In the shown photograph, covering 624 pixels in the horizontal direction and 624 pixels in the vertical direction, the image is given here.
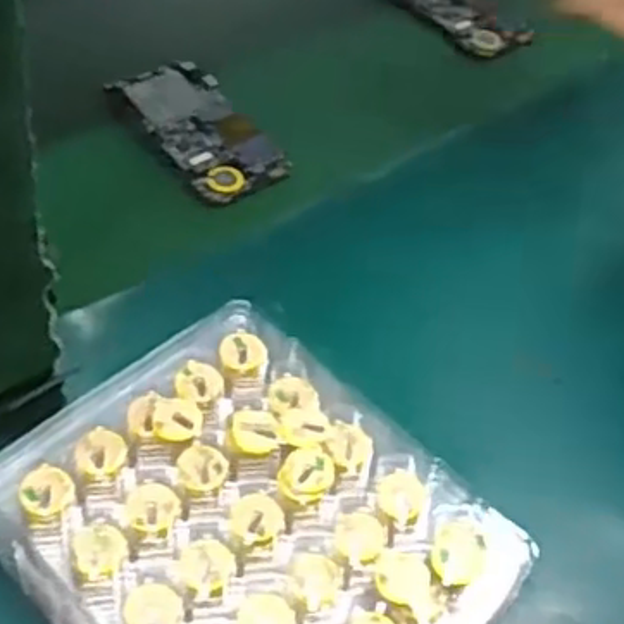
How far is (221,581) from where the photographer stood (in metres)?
0.369

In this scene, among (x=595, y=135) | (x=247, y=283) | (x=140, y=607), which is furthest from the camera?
(x=595, y=135)

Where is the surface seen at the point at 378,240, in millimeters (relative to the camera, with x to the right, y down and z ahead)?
(38, -41, 565)

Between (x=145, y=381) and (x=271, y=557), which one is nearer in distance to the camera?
(x=271, y=557)

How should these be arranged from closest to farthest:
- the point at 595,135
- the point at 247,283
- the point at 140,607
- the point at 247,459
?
1. the point at 140,607
2. the point at 247,459
3. the point at 247,283
4. the point at 595,135

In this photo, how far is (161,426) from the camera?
1.322 ft

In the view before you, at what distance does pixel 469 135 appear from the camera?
0.654m

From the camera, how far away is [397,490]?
40.3 cm

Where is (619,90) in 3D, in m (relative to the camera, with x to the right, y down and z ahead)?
(0.209, -0.150, 0.657)

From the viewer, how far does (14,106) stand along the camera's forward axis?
0.325 metres

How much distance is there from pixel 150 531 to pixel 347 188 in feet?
0.910

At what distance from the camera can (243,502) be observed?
38.9cm

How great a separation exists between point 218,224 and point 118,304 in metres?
0.095

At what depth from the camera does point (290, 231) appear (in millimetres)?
561

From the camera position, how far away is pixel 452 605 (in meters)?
0.376

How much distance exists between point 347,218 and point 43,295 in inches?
8.71

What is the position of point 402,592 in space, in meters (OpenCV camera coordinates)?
(0.034, 0.104, 0.370)

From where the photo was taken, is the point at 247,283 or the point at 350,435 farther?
the point at 247,283

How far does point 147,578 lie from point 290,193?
0.280 meters

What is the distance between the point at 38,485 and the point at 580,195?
38.0 centimetres

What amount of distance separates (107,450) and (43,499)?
3.0cm

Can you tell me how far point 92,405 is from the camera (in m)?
0.414

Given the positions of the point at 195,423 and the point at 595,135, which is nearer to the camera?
the point at 195,423
